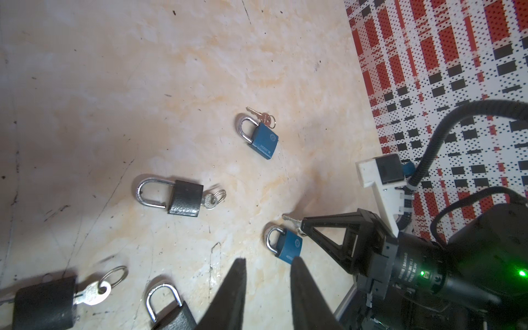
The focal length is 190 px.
### Side of the dark padlock at (x=54, y=306) with respect to the end effector: left or right?
Left

### Q: lateral offset of the silver key at (x=88, y=296) from the end effector's fingertips. [cm]
Left by 13.8 centimeters

### How much distance separates the camera from the silver key at (x=88, y=296) in cm?
Approximately 14.4 centimeters

### how far in front of the tool tip is the blue padlock at (x=263, y=141), along the approach
[cm]
Approximately 17.5 centimeters

### How far forward of the tool tip is the dark padlock at (x=54, y=306), along the tool axis in cm?
Approximately 1.4 centimeters

